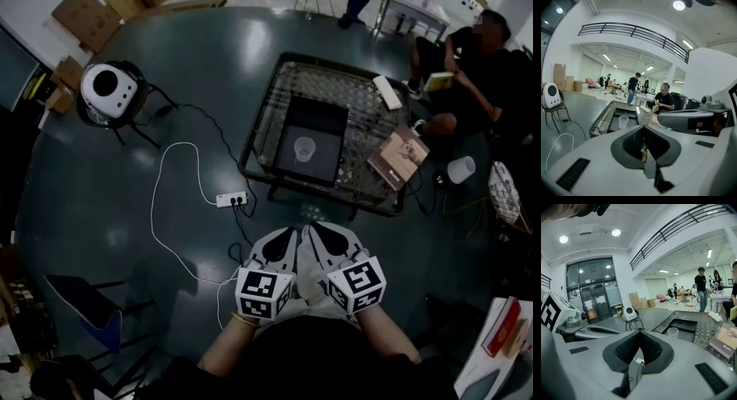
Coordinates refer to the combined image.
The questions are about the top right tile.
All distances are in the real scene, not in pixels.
distance from the spot at <685, 51> to the spot at <600, 80>? Use a full sentence.
The straight-line distance between the spot at <685, 51> and the spot at <600, 80> is 7.34m.
what is distance of the spot at <681, 75> to the camera
Use a full sentence.
From the viewpoint of this photo, the spot at <681, 75> is 3.57m away.
Determine whether the spot at <600, 80> is positioned farther from the camera than the spot at <632, 79>.
yes
